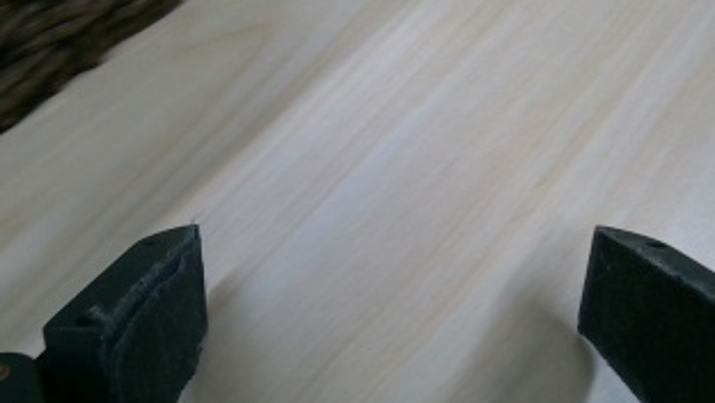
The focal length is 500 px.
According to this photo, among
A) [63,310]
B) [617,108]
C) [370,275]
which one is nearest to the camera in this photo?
[63,310]

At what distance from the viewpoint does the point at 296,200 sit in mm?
117

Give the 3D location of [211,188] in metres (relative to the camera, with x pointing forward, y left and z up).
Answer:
(0.118, 0.035, 0.003)

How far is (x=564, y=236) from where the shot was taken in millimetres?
115

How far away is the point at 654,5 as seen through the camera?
5.86 inches

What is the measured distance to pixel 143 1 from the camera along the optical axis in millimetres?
131

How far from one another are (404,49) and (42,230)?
10.1 centimetres

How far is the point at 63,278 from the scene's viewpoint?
107 millimetres

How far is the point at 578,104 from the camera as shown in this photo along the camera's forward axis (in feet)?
0.434

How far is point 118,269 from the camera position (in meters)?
0.072

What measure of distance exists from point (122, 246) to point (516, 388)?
0.090 meters

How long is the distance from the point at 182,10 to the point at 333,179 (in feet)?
0.230

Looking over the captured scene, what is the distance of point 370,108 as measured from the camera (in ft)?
0.426

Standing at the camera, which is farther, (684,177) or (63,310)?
(684,177)

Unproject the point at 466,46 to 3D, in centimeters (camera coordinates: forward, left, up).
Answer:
(14.0, -3.0, 4.3)

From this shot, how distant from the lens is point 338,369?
0.329 feet

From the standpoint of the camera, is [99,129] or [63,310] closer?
[63,310]

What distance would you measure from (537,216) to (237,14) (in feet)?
0.323

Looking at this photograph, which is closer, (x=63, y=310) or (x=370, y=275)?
(x=63, y=310)

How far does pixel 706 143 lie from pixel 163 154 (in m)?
0.137

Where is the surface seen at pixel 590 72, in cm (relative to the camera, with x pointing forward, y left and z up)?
(13.7, -6.3, 3.5)

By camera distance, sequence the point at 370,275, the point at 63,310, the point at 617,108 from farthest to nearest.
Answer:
the point at 617,108 → the point at 370,275 → the point at 63,310
